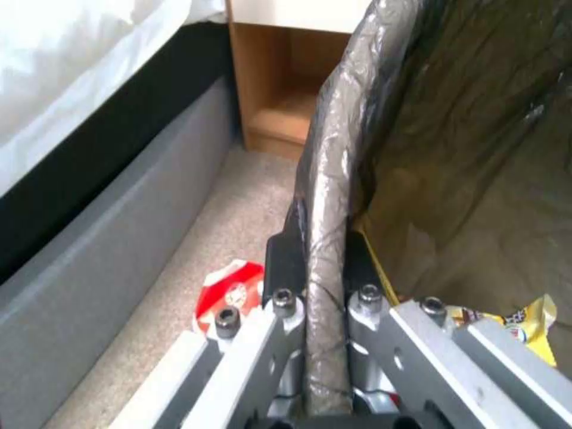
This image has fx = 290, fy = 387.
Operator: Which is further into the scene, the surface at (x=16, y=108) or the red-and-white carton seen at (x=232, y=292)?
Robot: The red-and-white carton seen at (x=232, y=292).
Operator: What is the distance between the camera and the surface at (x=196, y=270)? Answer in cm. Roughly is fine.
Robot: Approximately 62 cm.
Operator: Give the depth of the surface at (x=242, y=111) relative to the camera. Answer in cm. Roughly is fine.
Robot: Approximately 79 cm.
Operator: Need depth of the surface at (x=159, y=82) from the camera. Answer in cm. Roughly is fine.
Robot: Approximately 54 cm.
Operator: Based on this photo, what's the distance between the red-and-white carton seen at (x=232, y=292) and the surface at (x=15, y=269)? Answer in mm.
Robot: Approximately 313 mm.
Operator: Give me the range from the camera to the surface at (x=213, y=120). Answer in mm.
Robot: Approximately 730 mm.
